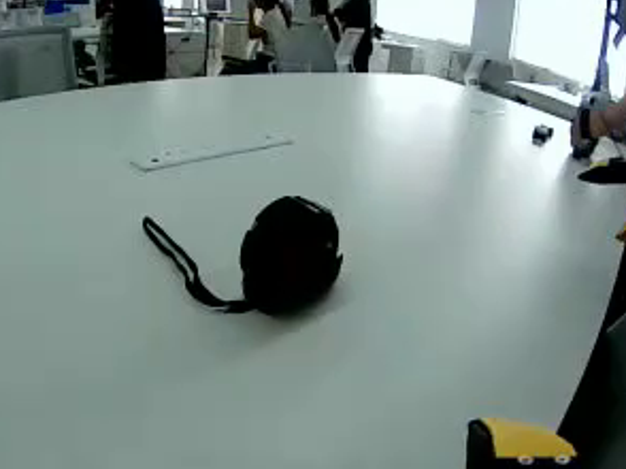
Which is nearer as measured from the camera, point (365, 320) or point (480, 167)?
point (365, 320)

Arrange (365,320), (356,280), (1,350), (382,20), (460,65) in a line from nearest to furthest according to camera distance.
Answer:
(1,350)
(365,320)
(356,280)
(460,65)
(382,20)

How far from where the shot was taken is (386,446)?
26.8 cm

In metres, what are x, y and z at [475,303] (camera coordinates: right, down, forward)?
(0.165, 0.068, 0.429)

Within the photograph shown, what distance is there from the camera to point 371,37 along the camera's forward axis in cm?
444.2

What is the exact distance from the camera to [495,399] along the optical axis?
1.037 feet

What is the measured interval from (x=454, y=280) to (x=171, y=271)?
289 mm

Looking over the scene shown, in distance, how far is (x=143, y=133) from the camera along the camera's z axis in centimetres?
75.6

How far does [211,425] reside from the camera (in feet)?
0.857

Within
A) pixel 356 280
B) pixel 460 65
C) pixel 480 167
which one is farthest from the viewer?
pixel 460 65

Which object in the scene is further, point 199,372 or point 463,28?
point 463,28

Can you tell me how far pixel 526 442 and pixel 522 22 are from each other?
6061mm

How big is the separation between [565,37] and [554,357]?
18.315ft

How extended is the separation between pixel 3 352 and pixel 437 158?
79.8cm

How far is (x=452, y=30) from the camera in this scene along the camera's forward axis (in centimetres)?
558.6

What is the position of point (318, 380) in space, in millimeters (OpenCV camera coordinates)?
(6, 104, 312)

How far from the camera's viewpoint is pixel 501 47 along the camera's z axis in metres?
5.103

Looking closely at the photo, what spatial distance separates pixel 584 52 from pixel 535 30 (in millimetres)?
710

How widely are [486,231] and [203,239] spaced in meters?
0.378

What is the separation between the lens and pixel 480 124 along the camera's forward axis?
1.278 m

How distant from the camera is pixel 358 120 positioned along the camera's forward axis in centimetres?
105.6

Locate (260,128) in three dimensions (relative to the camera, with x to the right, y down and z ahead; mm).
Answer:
(-98, -205, 855)

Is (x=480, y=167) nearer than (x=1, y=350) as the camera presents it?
No
